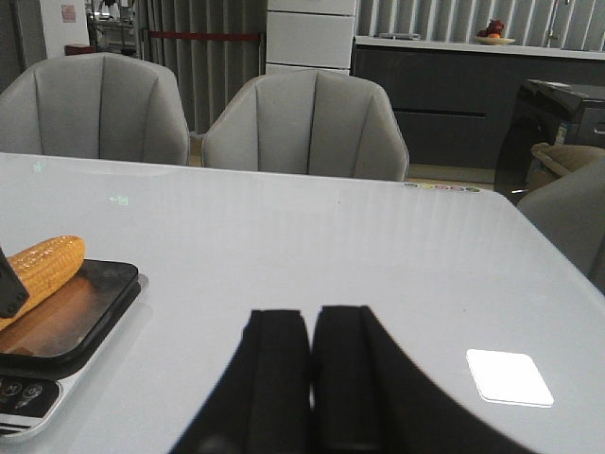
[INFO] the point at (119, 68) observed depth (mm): 1160
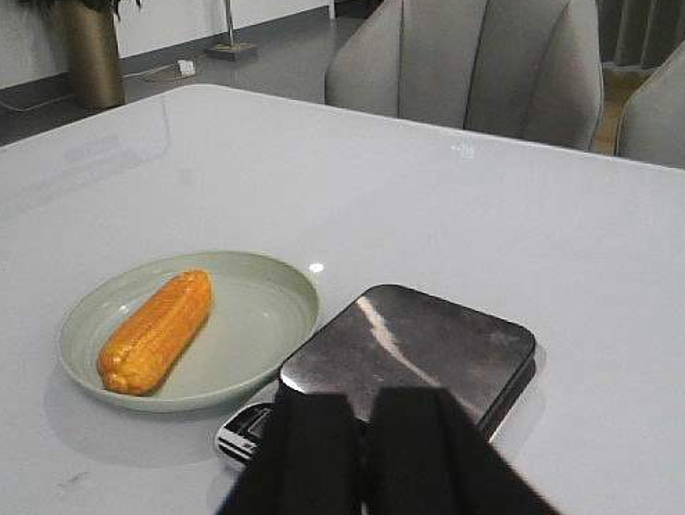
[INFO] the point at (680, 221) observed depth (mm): 693
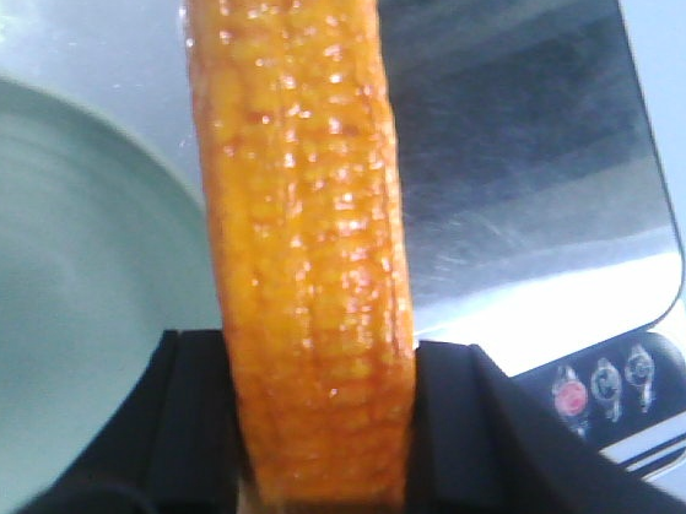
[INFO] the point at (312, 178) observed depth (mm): 90
